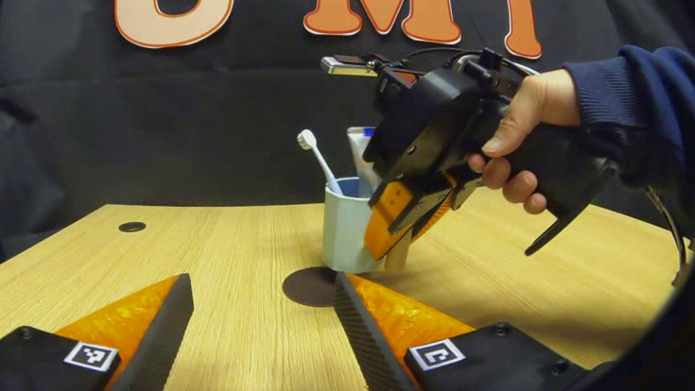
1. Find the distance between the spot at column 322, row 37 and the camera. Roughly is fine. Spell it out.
Fifty-four centimetres.
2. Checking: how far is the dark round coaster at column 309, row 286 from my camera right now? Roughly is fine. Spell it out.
Thirty-nine centimetres.
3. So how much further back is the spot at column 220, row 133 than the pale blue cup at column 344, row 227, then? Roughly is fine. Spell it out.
Twenty-six centimetres.
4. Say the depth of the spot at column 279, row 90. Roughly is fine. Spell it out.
Fifty-seven centimetres.
